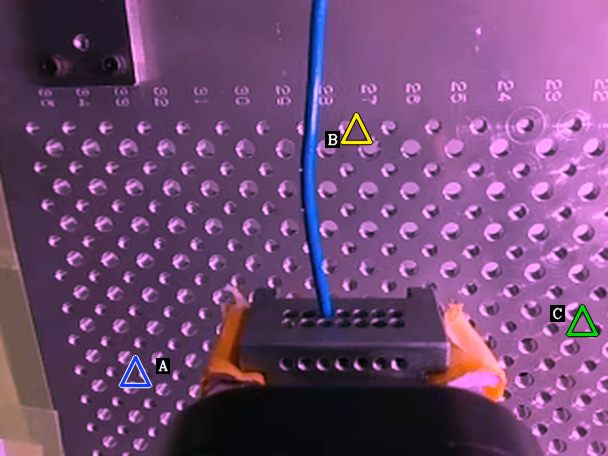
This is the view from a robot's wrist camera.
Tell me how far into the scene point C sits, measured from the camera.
It's about 27.4 cm away.
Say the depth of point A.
Around 33.5 cm.
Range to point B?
Close to 26.7 cm.
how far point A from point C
That's roughly 24.4 cm.
